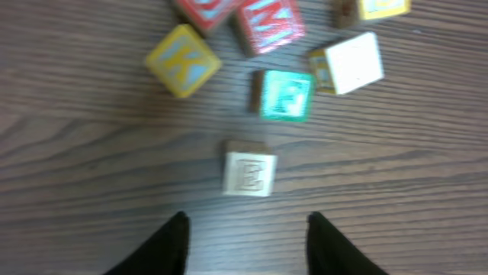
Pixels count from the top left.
**Question:** How far must you still advance to be level with the yellow-topped cube located at (184, 63)?
**Answer:** 7.1 centimeters or so.

**Question:** Which way, and how far, should the hand shift sideways to be centered on the red-printed cube located at (270, 21)?
**Answer:** For the red-printed cube located at (270, 21): 1.5 centimeters right.

**Question:** How deep is the red-printed cube located at (270, 21) relative to the fingertips, in the gripper's pointing direction?
**Answer:** About 8.0 centimeters.

**Question:** Please estimate how far the green-print cube located at (287, 86) lies ahead of the gripper tips along its pointing axis.
**Answer:** Estimated 7.5 centimeters.

**Question:** Which way should the end effector shift to line up with the yellow-topped cube located at (184, 63), left or right?
**Answer:** Left!

**Question:** does the tool need to go right to center on the green-print cube located at (287, 86)
Return a boolean.
**Answer:** true

